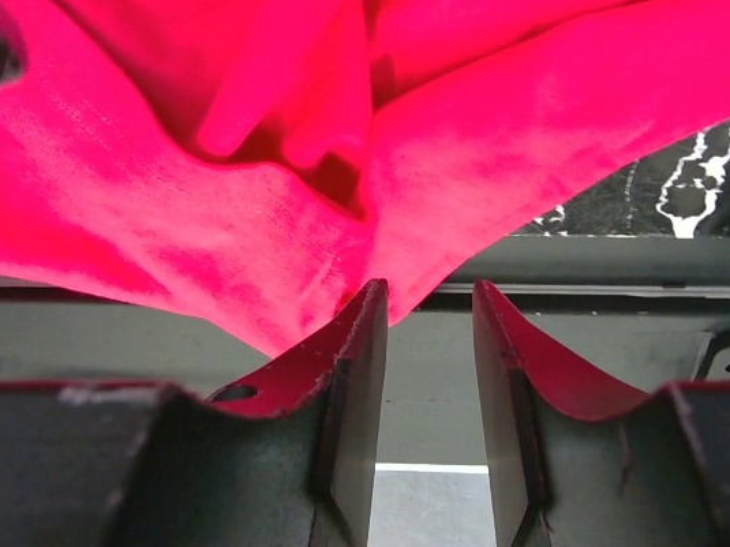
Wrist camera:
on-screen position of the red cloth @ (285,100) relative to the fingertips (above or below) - Above
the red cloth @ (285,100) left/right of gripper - Left
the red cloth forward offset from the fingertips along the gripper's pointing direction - 6.5 cm
